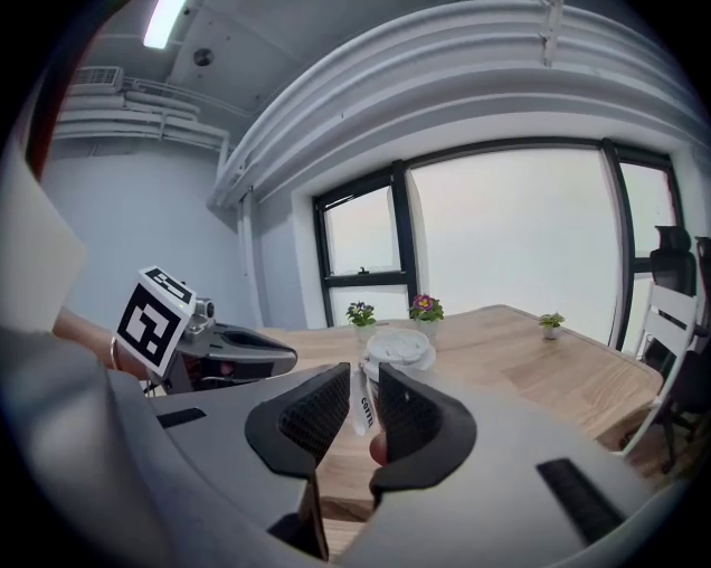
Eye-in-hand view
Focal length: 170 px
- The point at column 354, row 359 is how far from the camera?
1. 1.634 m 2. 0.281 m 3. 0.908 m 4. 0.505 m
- 4. 0.505 m
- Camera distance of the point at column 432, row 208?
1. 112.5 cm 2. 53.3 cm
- 1. 112.5 cm
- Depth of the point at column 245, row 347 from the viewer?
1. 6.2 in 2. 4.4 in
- 1. 6.2 in
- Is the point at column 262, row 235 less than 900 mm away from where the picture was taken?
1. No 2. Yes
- 1. No
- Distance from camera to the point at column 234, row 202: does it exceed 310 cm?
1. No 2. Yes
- 1. No
